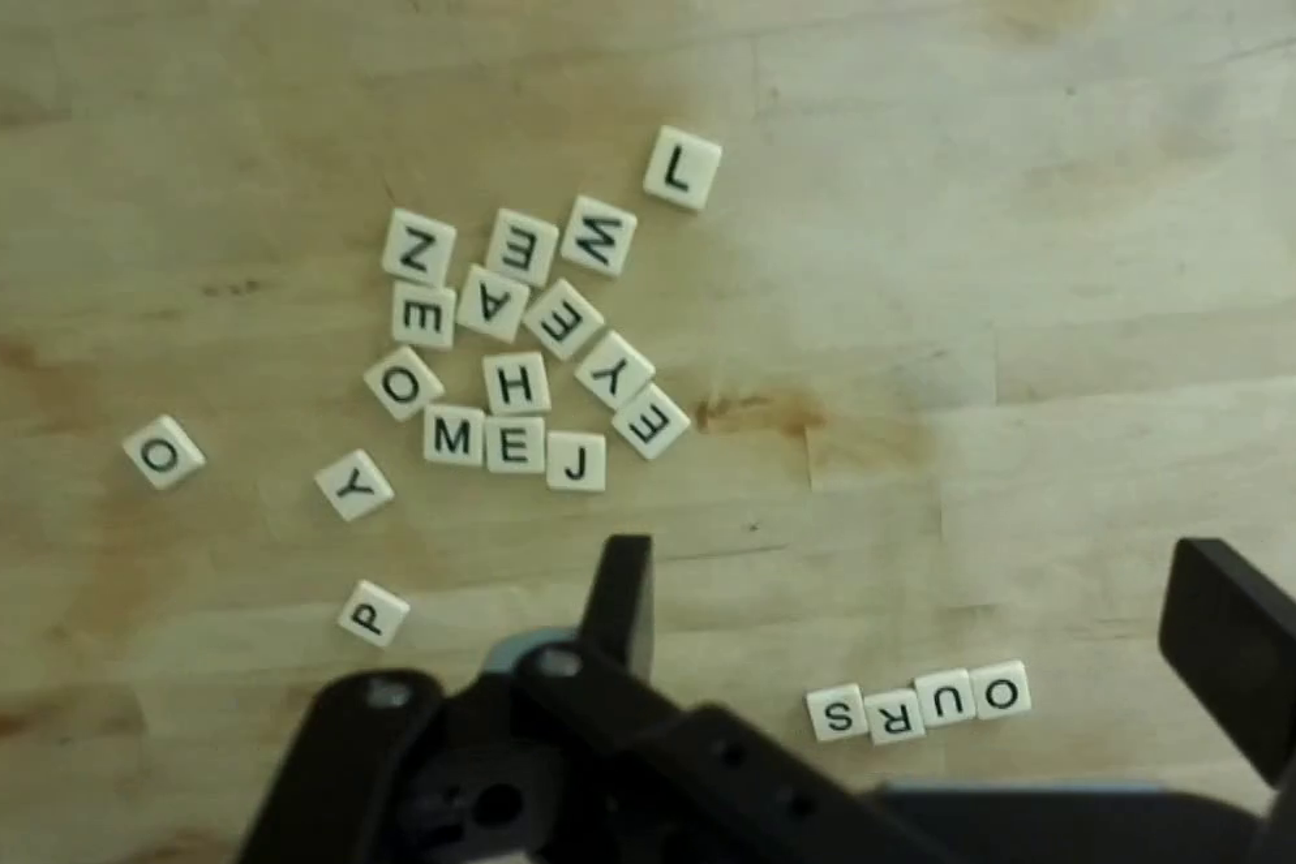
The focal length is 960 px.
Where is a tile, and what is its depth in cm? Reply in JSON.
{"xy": [164, 454], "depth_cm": 30.8}
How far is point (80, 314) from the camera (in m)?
0.299
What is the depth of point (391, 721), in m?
0.102
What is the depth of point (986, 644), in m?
0.328
